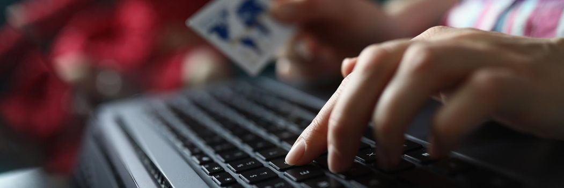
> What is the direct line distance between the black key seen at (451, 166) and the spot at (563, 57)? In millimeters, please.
About 61 millimeters.
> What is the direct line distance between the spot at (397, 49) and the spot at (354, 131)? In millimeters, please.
About 34 millimeters.
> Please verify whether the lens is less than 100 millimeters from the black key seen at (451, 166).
No.
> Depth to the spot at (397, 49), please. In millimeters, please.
About 232 millimeters.
